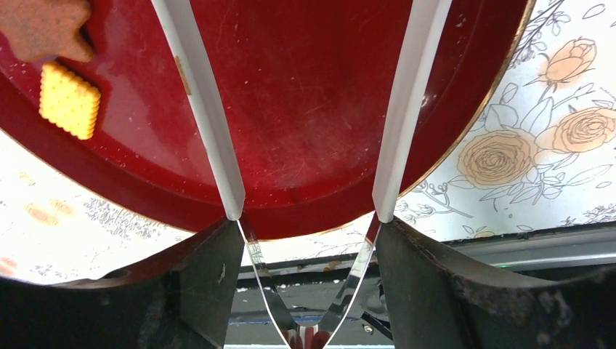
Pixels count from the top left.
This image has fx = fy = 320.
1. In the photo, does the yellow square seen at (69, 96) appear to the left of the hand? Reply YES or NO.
YES
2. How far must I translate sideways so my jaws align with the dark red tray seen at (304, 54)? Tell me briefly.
Estimate: 0.1 inches to the left.
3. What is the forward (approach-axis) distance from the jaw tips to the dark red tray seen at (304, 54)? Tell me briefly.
2.6 inches along the approach axis.
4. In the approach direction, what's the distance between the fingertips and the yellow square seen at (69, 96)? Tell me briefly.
Still 3.1 inches.
